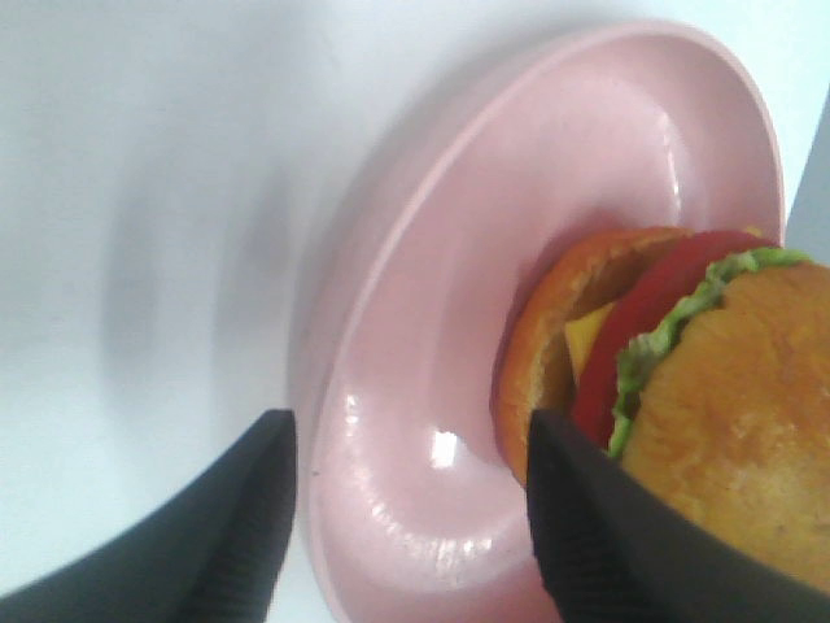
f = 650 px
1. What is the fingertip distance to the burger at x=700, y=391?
7.9cm
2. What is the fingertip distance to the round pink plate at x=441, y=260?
7.1cm
